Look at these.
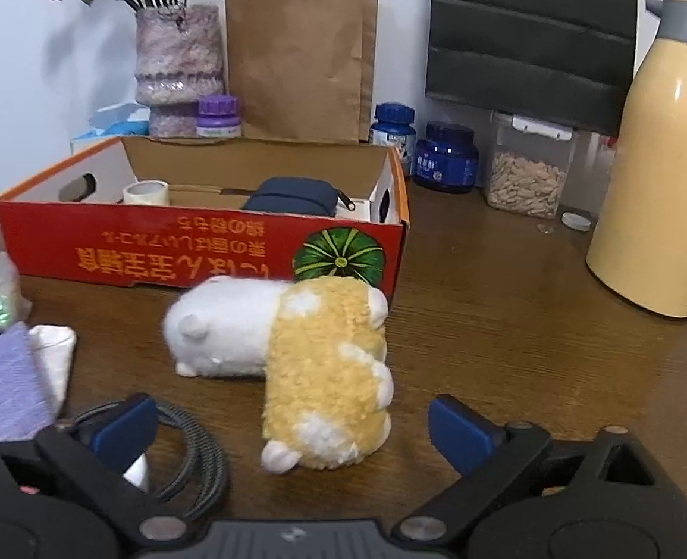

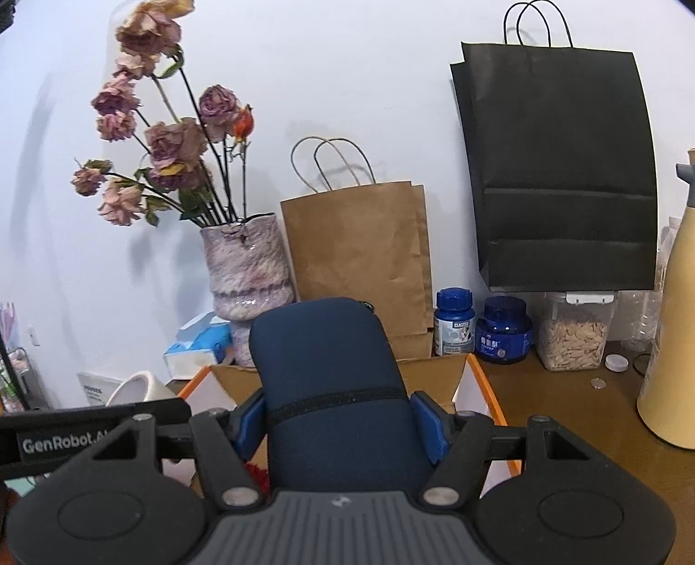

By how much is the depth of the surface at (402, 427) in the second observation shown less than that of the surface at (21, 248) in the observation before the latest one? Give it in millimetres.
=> 187
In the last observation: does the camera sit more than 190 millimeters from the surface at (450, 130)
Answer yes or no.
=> Yes.
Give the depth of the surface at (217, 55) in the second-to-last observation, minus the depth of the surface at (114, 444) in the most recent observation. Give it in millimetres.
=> 503
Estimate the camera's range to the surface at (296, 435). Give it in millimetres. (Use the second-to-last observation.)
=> 170
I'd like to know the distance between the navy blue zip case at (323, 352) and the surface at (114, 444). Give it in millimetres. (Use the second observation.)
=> 89
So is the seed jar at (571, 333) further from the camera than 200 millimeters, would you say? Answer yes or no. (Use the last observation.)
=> Yes.
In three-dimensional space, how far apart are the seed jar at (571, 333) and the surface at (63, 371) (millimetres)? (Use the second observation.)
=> 1591
